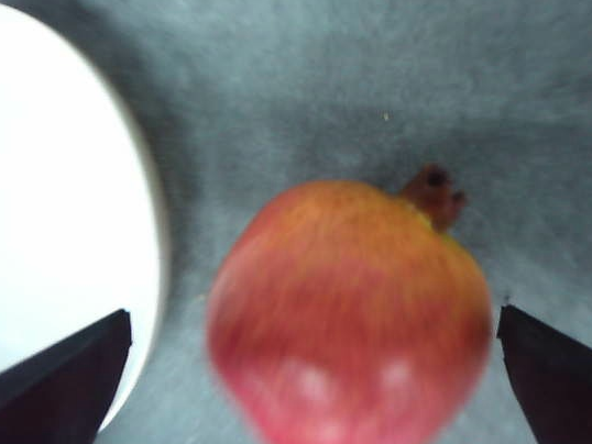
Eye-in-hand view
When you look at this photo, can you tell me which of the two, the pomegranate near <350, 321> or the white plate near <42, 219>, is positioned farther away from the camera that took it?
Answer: It's the white plate.
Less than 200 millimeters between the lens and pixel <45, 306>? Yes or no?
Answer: no
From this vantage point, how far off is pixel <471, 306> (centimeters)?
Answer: Somewhere near 11 centimeters.
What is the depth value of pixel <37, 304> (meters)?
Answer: Looks like 0.24 meters.
